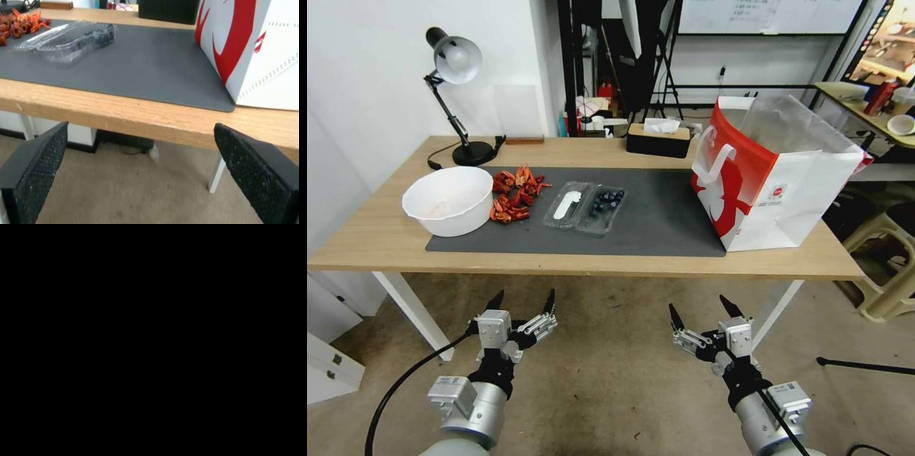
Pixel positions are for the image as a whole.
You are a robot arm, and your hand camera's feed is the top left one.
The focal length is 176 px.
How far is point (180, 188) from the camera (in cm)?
111.1
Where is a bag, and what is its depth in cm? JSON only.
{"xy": [255, 43], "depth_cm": 24.3}
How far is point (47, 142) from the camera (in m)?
0.09
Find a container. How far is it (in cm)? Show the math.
Location: (67, 40)
Opposite edges: (33, 54), (114, 29)
Span in the image = √((114 − 33)² + (54 − 29)²) = 85 px
Physical span ≈ 21.4 cm
Distance = focal length × physical span ÷ span in the image = 176 × 21.4 ÷ 85 = 44.3 cm
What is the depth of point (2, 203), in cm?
6.6
